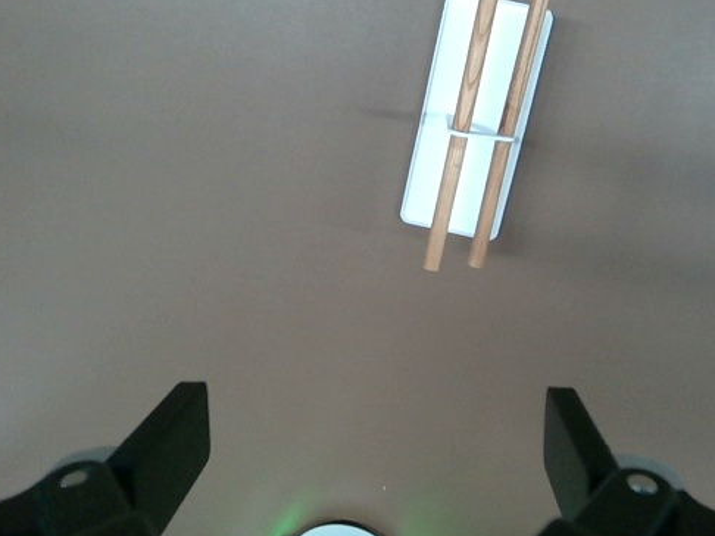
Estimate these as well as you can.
Along the gripper's pointing direction, the white tray @ <439, 94> lies ahead of the fingertips by 0.426 meters.
Compared with the jaws, the white tray @ <439, 94> is off to the right.
